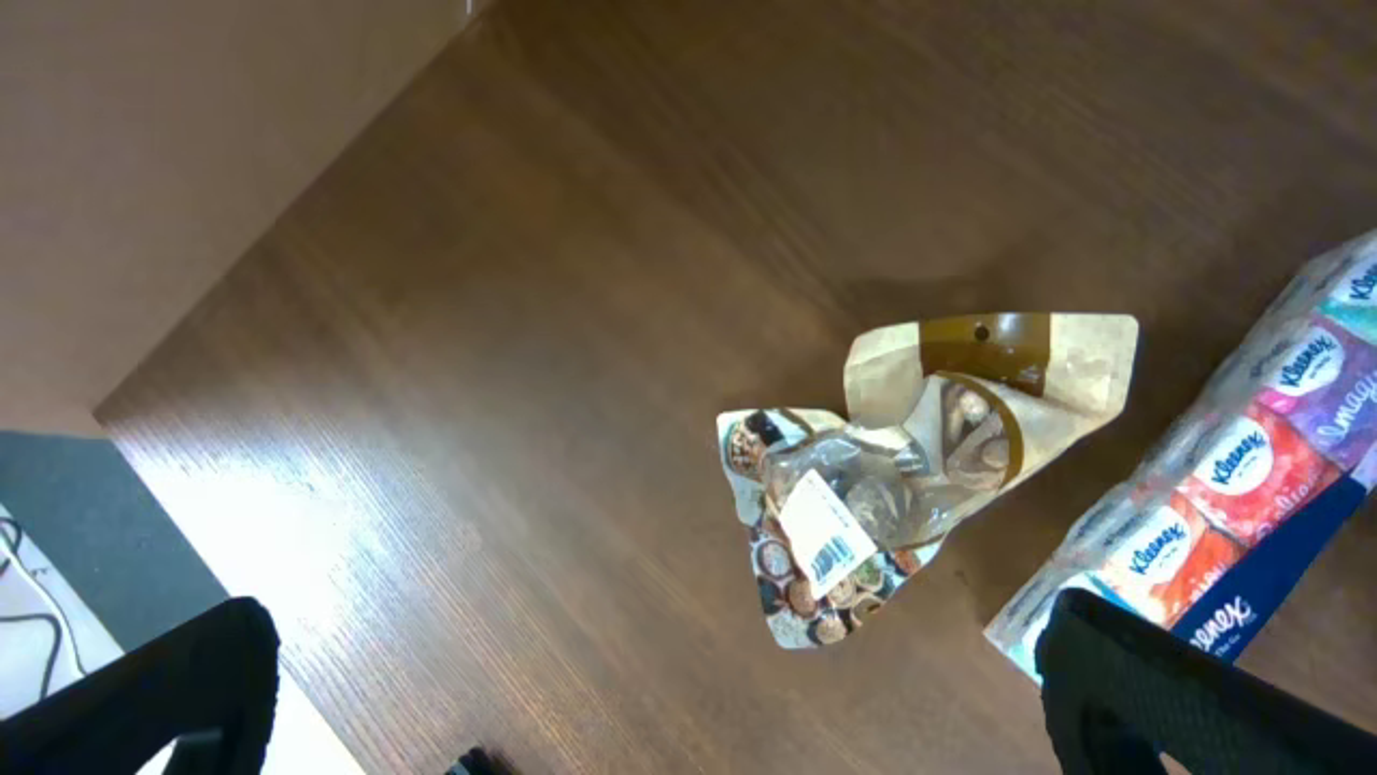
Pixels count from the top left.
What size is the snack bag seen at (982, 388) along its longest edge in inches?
around 8.1 inches
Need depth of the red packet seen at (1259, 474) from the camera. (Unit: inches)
around 12.2 inches
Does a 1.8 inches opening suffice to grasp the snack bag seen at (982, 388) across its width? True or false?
false
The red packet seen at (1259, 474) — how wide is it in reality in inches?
around 2.2 inches
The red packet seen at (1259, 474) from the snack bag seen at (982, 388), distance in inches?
around 4.8 inches
